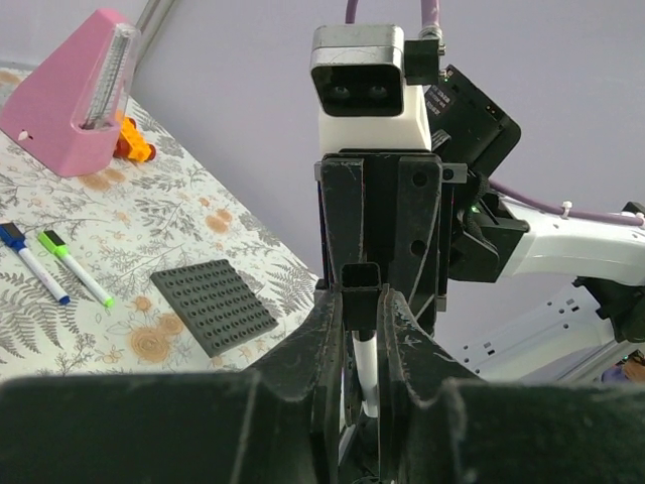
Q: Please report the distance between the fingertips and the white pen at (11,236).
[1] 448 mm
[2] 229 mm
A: [1]
